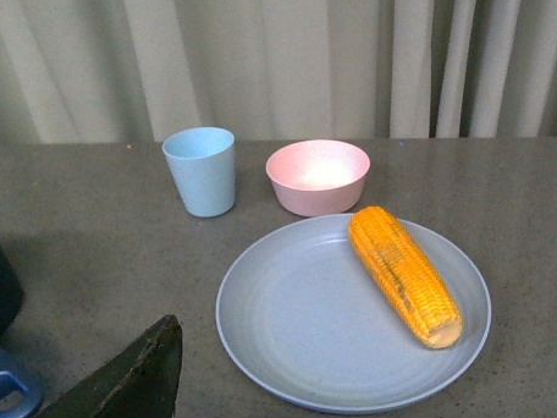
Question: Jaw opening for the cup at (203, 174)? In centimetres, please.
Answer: 6.7 cm

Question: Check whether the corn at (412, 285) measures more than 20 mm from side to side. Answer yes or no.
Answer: yes

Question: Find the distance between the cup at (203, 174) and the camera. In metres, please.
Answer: 0.512 m

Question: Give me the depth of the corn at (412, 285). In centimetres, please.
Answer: 38.6 cm

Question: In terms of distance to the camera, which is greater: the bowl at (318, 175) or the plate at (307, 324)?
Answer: the bowl

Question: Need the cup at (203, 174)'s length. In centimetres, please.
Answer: 10.3 cm

